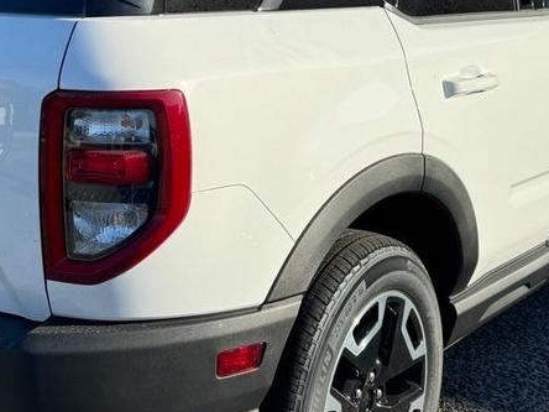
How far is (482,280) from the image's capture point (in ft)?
10.1

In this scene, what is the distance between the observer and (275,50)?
7.01 ft

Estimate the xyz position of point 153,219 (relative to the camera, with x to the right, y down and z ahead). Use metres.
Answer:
(-0.24, 0.03, 1.91)

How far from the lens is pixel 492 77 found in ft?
9.47

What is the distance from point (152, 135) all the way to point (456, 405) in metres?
1.94

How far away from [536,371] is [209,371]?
6.62 feet

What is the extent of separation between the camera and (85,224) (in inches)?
75.3

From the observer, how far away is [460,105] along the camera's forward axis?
2.73m

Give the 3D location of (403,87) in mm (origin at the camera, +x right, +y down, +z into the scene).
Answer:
(326, -302, 2496)

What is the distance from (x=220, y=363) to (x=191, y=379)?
0.07m

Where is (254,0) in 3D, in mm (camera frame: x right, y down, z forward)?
(-45, -463, 2180)

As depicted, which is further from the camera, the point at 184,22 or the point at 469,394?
the point at 469,394

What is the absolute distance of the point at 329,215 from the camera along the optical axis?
224 cm

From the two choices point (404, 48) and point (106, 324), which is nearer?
point (106, 324)

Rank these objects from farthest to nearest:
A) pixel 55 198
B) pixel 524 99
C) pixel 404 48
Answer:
pixel 524 99
pixel 404 48
pixel 55 198

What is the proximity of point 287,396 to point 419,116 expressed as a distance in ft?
2.66

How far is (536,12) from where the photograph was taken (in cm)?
330

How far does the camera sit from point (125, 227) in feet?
6.28

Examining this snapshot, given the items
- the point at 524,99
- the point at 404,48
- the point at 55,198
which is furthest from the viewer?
the point at 524,99

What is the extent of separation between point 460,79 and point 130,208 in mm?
1194

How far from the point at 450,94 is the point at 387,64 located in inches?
12.3

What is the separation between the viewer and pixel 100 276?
6.29 ft

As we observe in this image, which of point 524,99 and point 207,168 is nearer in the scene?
point 207,168
